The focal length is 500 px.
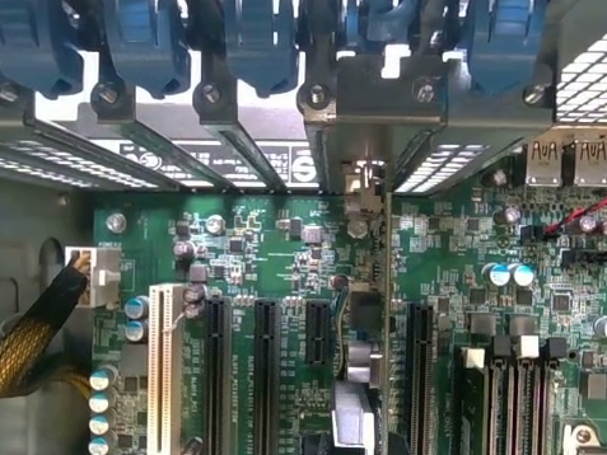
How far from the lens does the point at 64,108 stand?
0.341 feet

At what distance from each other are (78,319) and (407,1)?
0.583ft

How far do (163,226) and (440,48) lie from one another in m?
0.15

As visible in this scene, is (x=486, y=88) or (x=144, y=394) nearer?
(x=486, y=88)

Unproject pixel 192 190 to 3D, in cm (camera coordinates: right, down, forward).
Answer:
(-4.5, -1.5, 20.8)

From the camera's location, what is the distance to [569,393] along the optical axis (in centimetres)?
19.6

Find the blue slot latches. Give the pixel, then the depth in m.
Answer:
(265,40), 0.084 m

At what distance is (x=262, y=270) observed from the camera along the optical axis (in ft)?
0.68

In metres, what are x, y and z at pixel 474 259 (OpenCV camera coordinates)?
(0.069, 0.013, 0.202)

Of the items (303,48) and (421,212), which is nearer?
(303,48)

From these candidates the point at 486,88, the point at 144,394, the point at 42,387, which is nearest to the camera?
the point at 486,88

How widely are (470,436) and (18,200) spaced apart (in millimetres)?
189

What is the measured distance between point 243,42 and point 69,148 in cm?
6.5

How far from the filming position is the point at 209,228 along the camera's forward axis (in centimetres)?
20.9

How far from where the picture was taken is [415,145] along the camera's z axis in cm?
11.8

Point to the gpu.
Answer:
[355, 439]

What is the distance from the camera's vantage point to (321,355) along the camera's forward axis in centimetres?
19.7

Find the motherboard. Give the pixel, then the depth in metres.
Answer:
[278, 243], 0.208 metres

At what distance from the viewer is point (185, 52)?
3.65 inches

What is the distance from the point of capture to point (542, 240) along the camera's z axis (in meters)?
0.18
